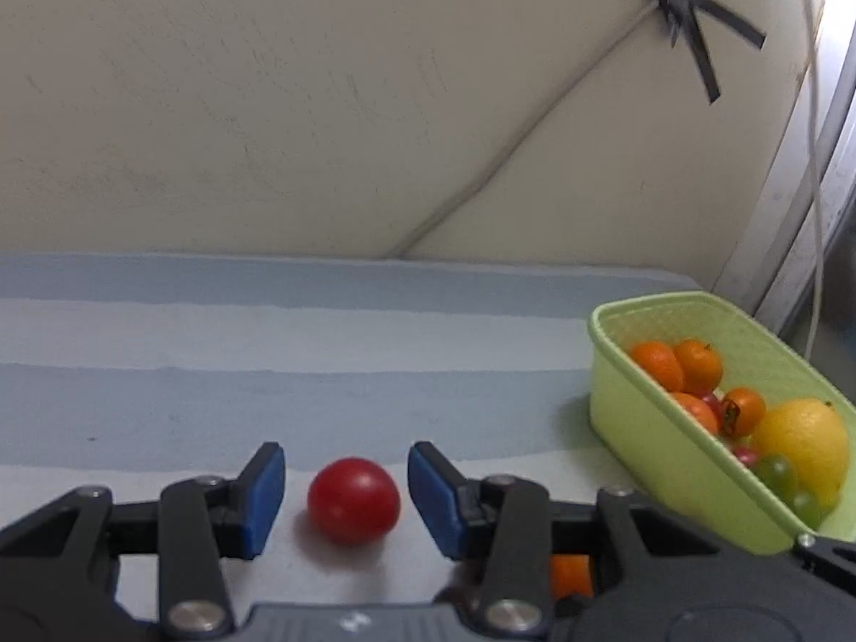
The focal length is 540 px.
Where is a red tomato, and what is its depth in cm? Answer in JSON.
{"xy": [355, 503], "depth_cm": 16.8}
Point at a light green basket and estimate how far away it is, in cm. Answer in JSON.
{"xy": [679, 464], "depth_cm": 19.7}
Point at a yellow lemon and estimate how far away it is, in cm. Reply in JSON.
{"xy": [807, 431], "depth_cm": 19.3}
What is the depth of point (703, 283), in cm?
52.7
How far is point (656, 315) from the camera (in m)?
0.28
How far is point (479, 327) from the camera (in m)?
0.32
